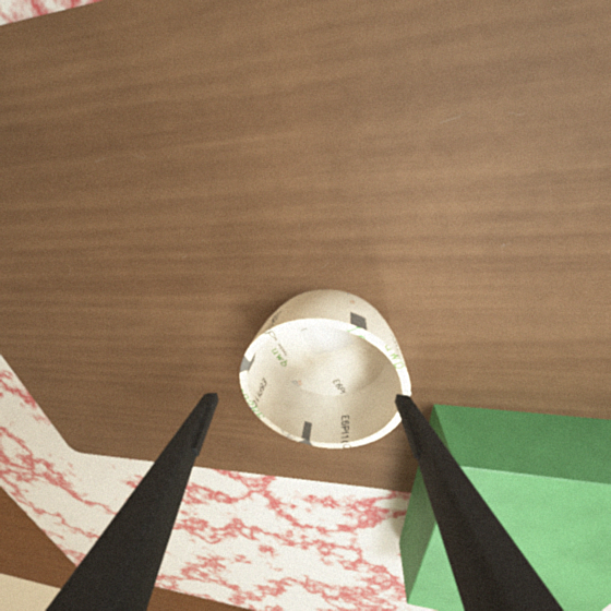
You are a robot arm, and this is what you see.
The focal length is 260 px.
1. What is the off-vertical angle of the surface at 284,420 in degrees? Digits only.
1
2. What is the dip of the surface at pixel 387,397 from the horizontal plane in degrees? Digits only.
88
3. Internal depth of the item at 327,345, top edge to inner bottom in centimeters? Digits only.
4
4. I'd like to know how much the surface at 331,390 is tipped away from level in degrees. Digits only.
2
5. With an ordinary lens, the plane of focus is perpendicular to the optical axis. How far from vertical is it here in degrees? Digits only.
62
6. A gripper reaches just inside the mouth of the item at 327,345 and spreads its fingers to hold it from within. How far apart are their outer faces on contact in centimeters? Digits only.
9
